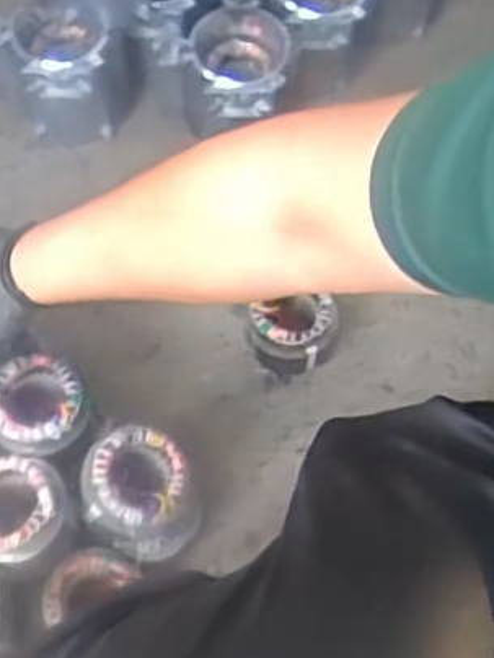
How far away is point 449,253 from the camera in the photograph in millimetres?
373

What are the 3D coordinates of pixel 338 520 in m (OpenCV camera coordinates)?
(0.043, 0.090, 0.434)

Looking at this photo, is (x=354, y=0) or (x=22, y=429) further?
(x=354, y=0)

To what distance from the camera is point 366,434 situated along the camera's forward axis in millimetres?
514

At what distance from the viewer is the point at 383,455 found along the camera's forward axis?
1.600ft

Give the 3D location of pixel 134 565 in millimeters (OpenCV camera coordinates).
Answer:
(-94, 197, 765)

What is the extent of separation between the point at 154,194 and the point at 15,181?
19.29 inches

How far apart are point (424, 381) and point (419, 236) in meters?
0.536

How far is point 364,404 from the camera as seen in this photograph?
90.1 centimetres

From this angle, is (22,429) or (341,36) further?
(341,36)

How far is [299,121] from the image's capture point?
18.60 inches

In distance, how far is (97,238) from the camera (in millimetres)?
561

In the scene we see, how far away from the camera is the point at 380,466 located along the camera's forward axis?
47.6 centimetres

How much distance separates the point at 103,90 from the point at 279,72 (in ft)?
0.629

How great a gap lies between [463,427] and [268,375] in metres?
0.402

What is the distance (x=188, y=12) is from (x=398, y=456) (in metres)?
0.595

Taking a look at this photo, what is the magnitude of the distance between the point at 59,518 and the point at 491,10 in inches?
30.00

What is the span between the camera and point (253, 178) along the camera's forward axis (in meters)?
0.483

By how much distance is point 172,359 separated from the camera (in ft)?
2.892

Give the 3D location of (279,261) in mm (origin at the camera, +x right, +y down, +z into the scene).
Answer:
(17, -35, 495)
